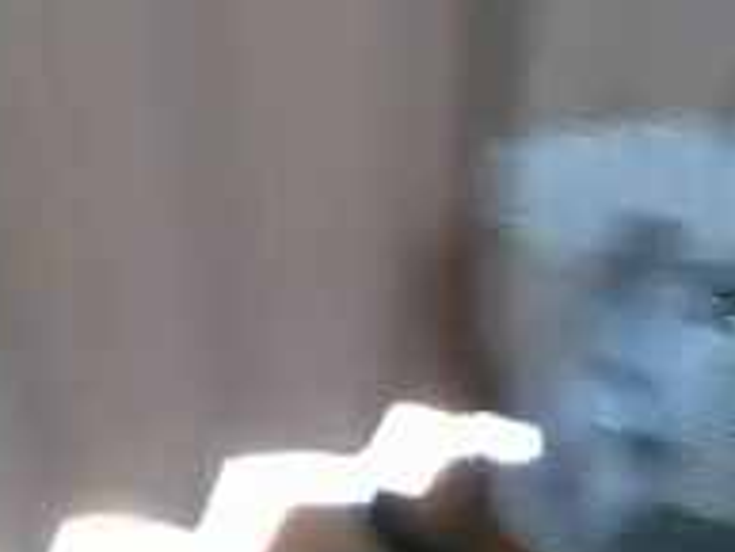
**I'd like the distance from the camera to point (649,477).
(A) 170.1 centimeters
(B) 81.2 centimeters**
B

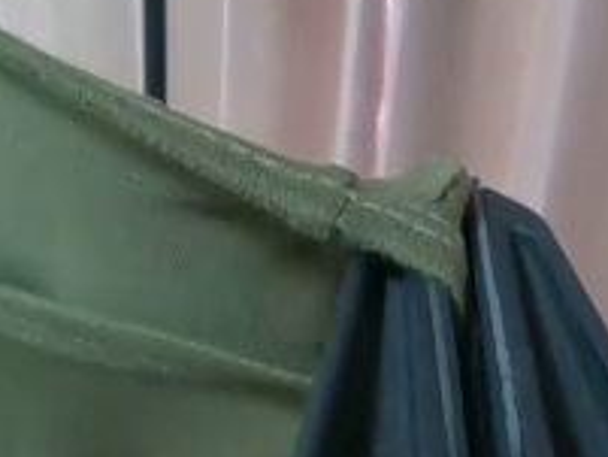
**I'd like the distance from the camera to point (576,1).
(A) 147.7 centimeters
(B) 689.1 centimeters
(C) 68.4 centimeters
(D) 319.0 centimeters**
C

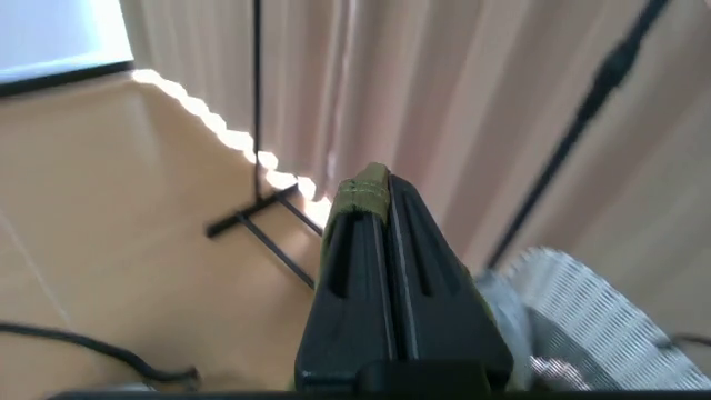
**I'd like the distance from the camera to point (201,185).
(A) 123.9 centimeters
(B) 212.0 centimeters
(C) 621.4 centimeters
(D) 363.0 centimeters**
A

